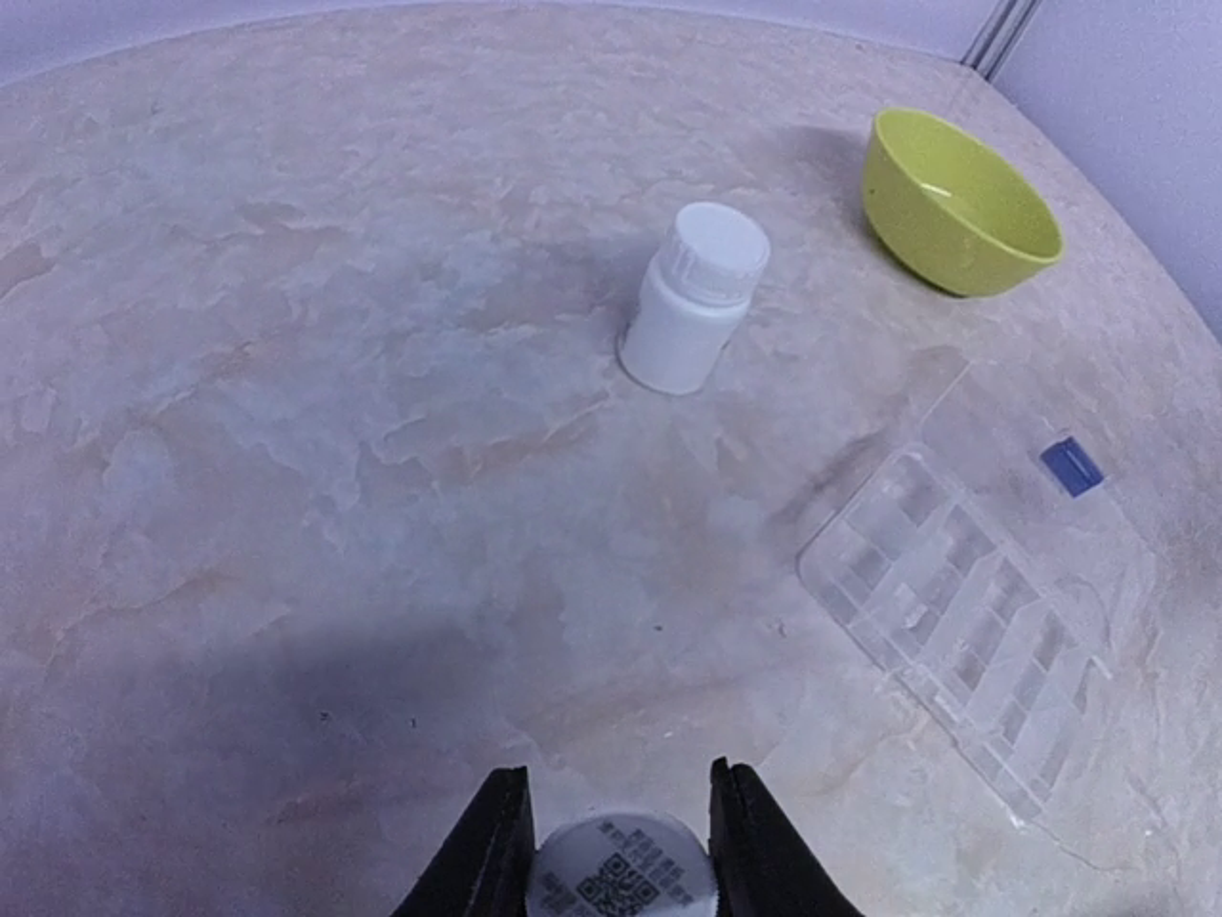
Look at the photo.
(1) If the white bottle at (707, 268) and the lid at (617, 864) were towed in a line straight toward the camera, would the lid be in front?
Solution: Yes.
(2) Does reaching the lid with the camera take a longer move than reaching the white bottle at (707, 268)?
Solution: No.
